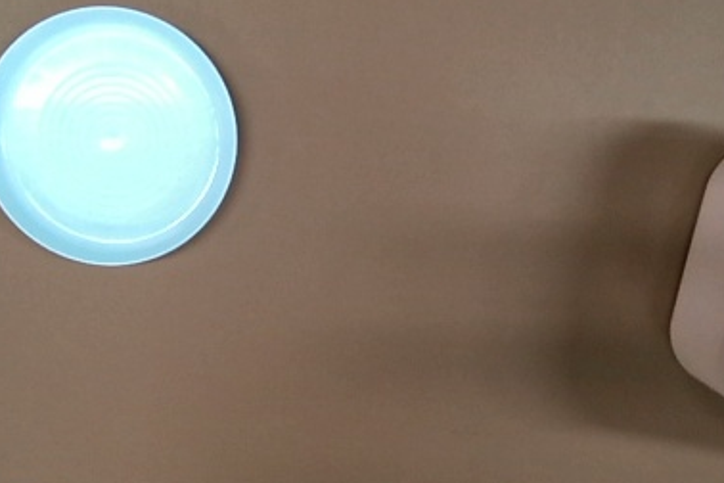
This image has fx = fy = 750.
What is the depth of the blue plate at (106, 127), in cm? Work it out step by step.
True span ≈ 18.4 cm
Edges: (107, 8), (107, 263)
Span in the image = 263 − 8 = 255 px
Depth = focal length × true span ÷ span in the image = 750 × 18.4 ÷ 255 = 54.1 cm
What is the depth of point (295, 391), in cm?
59.3
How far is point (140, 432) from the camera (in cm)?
58.8
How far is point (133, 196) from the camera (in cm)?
55.4
